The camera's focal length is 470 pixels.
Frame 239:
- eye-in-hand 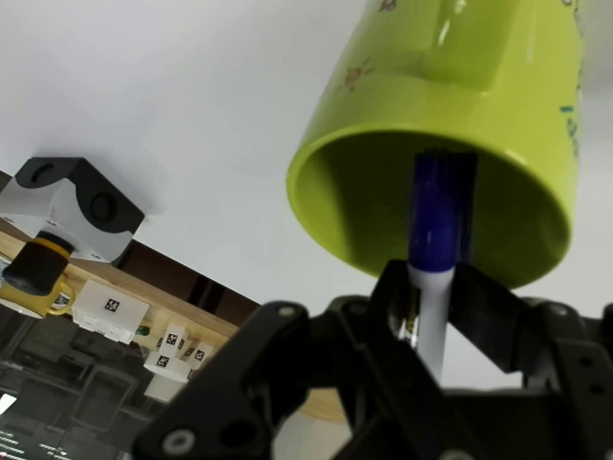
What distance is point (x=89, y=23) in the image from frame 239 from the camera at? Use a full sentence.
The distance between the lens and point (x=89, y=23) in the image from frame 239 is 0.262 m.
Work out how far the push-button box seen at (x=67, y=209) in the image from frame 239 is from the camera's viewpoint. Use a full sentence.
The range from the camera to the push-button box seen at (x=67, y=209) in the image from frame 239 is 0.393 m.
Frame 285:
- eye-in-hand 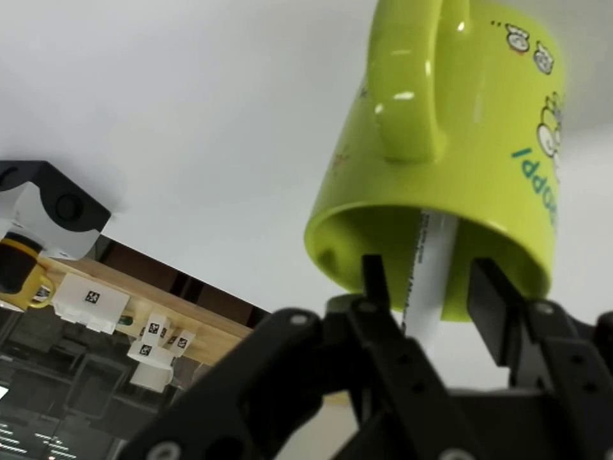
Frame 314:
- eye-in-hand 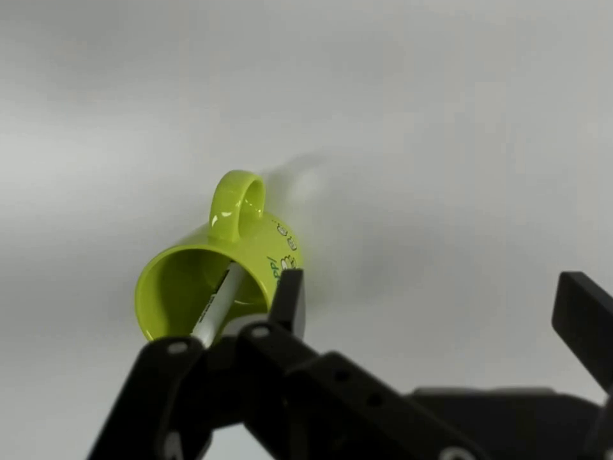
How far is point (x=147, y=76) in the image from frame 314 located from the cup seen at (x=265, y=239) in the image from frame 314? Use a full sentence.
The direct distance between point (x=147, y=76) in the image from frame 314 and the cup seen at (x=265, y=239) in the image from frame 314 works out to 0.150 m.
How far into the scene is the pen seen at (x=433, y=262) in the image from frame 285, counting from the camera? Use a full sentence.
The z-distance from the camera to the pen seen at (x=433, y=262) in the image from frame 285 is 0.176 m.
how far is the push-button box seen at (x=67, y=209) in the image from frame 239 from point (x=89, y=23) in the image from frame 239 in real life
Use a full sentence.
The distance separating point (x=89, y=23) in the image from frame 239 and the push-button box seen at (x=67, y=209) in the image from frame 239 is roughly 0.178 m.
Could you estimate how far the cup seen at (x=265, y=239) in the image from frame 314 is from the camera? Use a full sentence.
From the lens, the cup seen at (x=265, y=239) in the image from frame 314 is about 0.310 m away.
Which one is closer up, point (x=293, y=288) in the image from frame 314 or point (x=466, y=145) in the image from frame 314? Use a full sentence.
From the camera's viewpoint, the closer of point (x=293, y=288) in the image from frame 314 and point (x=466, y=145) in the image from frame 314 is point (x=293, y=288) in the image from frame 314.
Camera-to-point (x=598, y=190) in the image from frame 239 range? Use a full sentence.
The depth at point (x=598, y=190) in the image from frame 239 is 0.231 m.
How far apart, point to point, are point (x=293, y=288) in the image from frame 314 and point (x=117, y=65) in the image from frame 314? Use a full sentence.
The segment joining point (x=293, y=288) in the image from frame 314 and point (x=117, y=65) in the image from frame 314 has a length of 0.278 m.
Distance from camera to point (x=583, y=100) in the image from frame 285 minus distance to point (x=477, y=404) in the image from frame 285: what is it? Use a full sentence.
Behind point (x=477, y=404) in the image from frame 285, at a greater camera distance, sits point (x=583, y=100) in the image from frame 285, by 0.103 m.
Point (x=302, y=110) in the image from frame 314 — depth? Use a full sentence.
Point (x=302, y=110) in the image from frame 314 sits 0.332 m from the camera.
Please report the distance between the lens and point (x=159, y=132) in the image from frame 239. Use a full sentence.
Point (x=159, y=132) in the image from frame 239 appears at a camera distance of 0.330 m.
